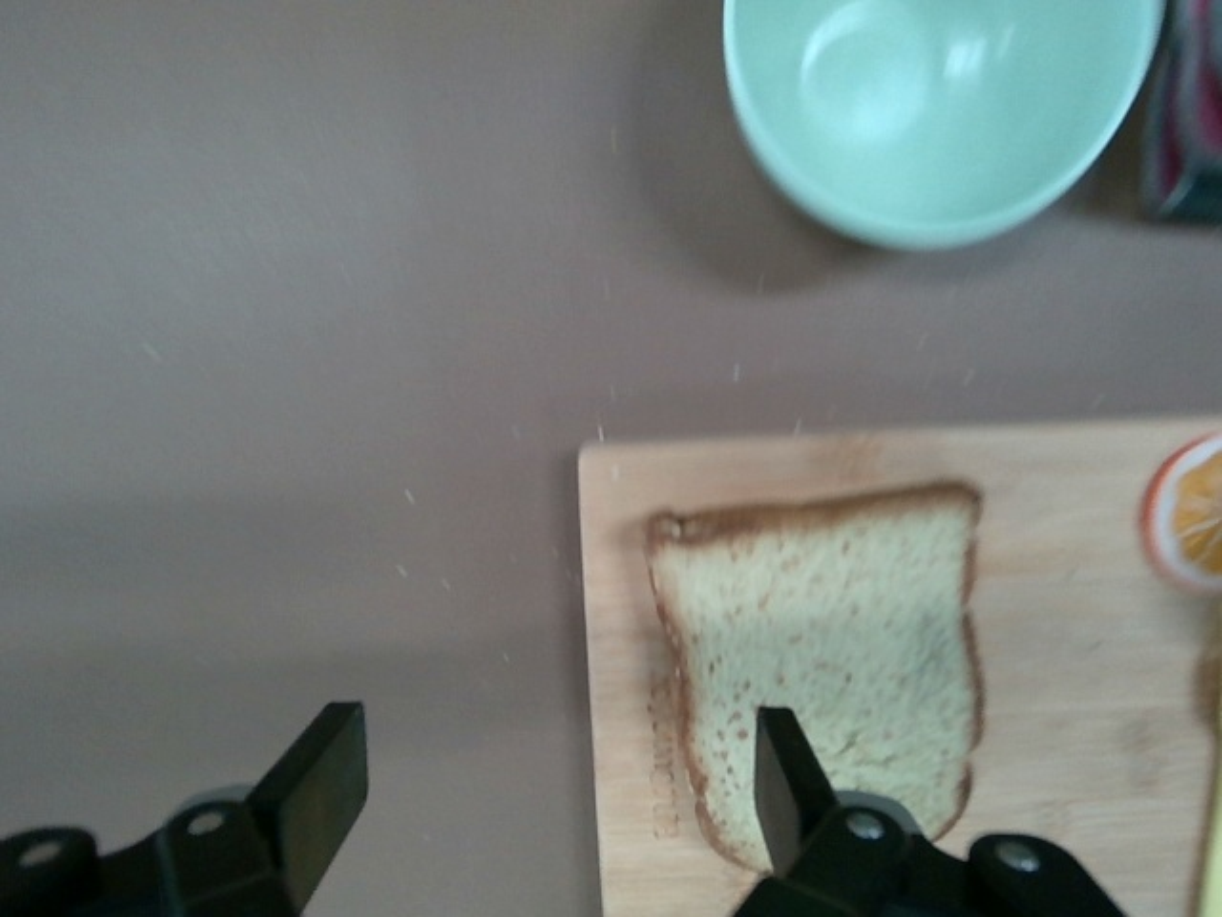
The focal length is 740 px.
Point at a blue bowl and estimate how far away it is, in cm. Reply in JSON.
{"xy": [919, 123], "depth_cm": 24.6}
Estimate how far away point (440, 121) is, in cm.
25.7
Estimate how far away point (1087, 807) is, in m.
0.285
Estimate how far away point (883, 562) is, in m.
0.265
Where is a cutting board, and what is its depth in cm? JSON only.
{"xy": [1093, 759], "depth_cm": 28.2}
